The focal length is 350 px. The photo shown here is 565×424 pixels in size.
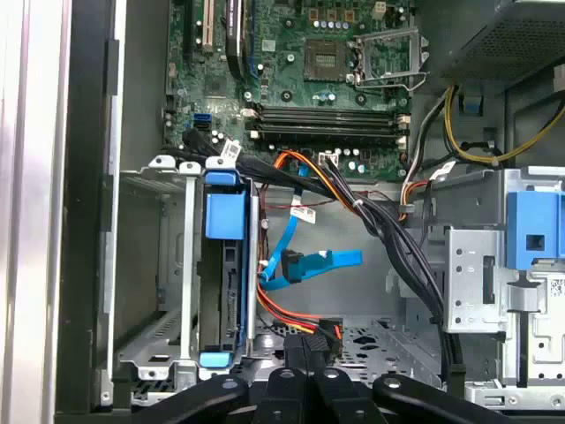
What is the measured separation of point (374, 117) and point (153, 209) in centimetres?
21.3

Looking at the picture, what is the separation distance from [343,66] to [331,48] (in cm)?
2.7

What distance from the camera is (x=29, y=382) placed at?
184 mm

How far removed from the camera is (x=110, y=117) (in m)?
0.19

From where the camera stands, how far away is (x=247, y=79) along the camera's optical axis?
0.34m

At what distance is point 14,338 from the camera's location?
7.23 inches

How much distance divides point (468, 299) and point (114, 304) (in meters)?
0.20

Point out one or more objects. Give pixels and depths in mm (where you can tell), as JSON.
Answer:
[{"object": "loose blue data cable", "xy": [305, 264]}, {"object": "disk", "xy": [229, 282], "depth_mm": 203}]

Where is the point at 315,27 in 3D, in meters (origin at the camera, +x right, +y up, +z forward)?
(0.035, 0.189, 0.349)

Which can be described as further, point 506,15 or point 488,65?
point 488,65

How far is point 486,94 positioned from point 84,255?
1.197 ft

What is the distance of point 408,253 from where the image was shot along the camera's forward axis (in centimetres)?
25.7

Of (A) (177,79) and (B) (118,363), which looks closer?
(B) (118,363)

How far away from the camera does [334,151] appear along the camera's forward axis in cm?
33.0

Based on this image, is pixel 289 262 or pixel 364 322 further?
pixel 364 322

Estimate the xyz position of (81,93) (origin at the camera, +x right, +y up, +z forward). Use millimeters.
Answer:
(-107, 66, 187)

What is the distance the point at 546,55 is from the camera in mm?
263

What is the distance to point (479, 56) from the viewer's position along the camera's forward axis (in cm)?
28.0
